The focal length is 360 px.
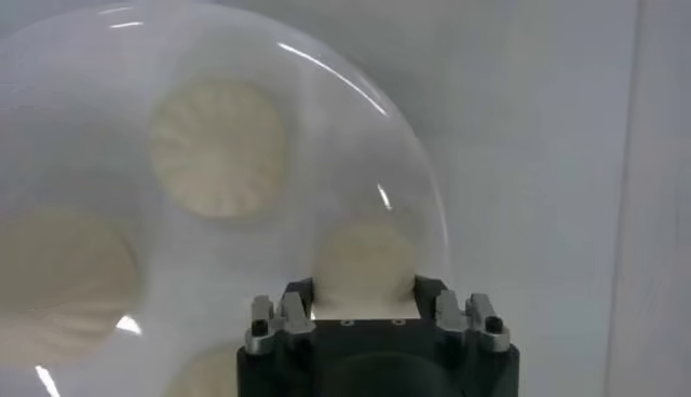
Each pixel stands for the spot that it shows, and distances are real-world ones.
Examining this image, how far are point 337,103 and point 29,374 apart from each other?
23.2 centimetres

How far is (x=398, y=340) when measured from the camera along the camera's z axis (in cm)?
15.3

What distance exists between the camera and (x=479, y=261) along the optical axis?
0.285 metres

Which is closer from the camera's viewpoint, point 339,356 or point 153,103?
point 339,356

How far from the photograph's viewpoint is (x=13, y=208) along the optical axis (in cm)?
18.9

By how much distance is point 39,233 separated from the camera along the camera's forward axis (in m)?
0.191

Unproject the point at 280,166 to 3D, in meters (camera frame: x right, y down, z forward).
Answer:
(-0.043, -0.025, 0.228)

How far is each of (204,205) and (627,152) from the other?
1.217 ft

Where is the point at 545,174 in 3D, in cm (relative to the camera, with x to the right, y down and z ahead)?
(16.9, -2.6, 30.3)

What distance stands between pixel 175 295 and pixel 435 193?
7.14 inches

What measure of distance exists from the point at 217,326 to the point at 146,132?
12.5 cm

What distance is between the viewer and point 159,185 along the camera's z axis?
0.690ft

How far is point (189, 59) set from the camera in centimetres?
20.2

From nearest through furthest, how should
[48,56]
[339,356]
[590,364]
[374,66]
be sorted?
[339,356]
[48,56]
[374,66]
[590,364]

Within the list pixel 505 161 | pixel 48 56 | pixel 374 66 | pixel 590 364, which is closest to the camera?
pixel 48 56

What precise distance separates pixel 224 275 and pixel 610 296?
343mm

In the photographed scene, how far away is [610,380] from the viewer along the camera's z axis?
0.329 metres

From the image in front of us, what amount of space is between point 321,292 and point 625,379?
318 millimetres

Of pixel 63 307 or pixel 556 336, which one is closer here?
pixel 63 307

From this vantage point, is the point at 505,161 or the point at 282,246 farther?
the point at 505,161

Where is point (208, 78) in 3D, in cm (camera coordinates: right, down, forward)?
(-8.2, -7.5, 20.8)

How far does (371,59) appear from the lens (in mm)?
254

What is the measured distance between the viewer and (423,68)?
26.6 centimetres
